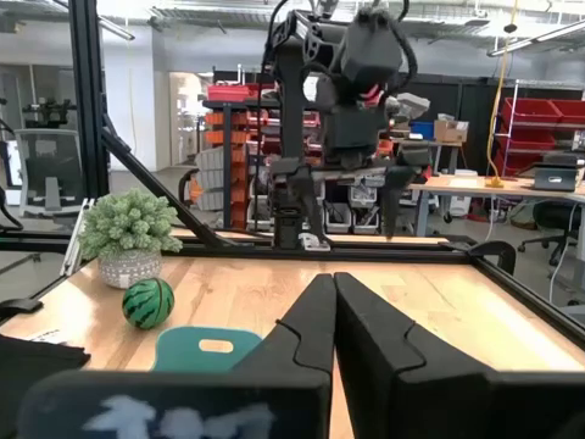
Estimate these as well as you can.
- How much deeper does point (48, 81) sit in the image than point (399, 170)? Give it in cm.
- 417 centimetres
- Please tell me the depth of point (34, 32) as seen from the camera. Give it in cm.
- 455 centimetres
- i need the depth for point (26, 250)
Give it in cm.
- 76 centimetres
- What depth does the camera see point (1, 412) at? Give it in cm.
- 33 centimetres
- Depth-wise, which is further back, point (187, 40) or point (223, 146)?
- Point (187, 40)
